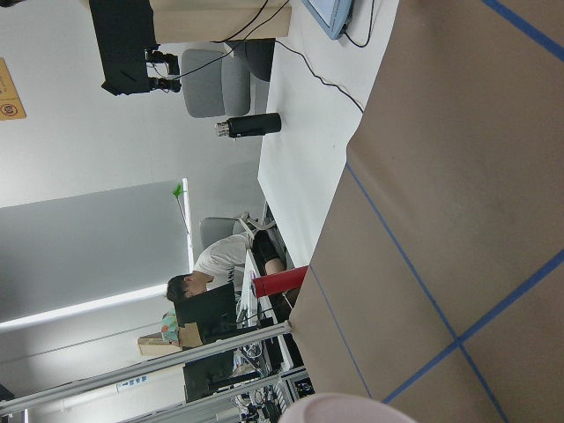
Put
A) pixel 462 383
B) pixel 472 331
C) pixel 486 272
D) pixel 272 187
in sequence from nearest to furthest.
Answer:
pixel 486 272
pixel 472 331
pixel 462 383
pixel 272 187

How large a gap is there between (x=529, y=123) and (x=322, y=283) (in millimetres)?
722

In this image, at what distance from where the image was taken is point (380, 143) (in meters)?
0.717

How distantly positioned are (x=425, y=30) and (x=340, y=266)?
0.558 m

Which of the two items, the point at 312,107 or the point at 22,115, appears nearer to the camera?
the point at 312,107

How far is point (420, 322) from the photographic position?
27.75 inches

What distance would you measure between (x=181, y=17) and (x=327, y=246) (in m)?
0.733

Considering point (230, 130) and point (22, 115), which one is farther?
point (22, 115)

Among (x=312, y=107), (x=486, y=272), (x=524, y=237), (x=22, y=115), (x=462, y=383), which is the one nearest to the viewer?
(x=524, y=237)

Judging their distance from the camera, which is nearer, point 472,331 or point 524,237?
point 524,237

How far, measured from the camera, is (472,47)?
495 millimetres

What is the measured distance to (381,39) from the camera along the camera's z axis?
0.830m

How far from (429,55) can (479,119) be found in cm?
12.5

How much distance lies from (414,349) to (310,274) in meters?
0.455

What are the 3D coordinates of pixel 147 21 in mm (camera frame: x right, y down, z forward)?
(-363, -506, 1091)

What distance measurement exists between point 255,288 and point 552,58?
3.462 ft

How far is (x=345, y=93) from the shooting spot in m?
0.997

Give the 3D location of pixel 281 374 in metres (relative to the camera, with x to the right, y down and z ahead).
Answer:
(-0.007, 0.776, 1.929)

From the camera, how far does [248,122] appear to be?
4.610 feet

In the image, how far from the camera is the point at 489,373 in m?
0.571

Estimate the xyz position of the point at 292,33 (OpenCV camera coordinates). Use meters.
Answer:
(0.027, -0.532, 1.223)

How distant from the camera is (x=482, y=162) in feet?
1.691

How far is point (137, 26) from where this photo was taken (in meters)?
1.090
